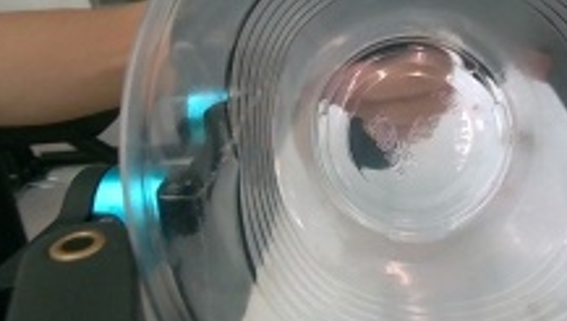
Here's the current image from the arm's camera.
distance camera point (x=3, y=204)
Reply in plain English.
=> Maybe 52.4 cm.
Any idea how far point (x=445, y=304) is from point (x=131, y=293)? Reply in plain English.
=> They're about 6.5 cm apart.
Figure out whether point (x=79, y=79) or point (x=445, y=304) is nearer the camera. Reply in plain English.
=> Pretty sure it's point (x=445, y=304).
